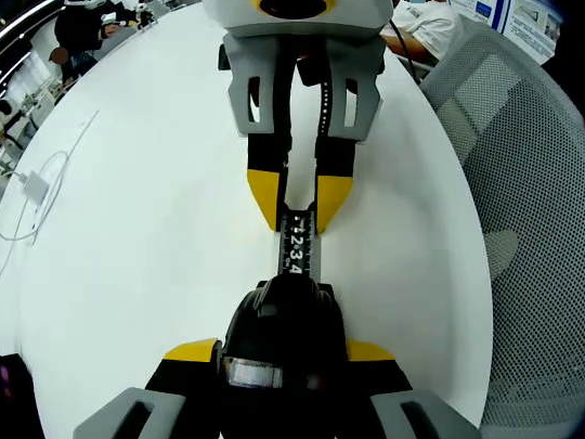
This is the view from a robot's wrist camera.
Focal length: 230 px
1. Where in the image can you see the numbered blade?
<299, 256>
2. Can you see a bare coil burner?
no
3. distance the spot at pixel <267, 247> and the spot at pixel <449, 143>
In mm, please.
230 mm
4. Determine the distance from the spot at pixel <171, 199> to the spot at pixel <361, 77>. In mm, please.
180 mm
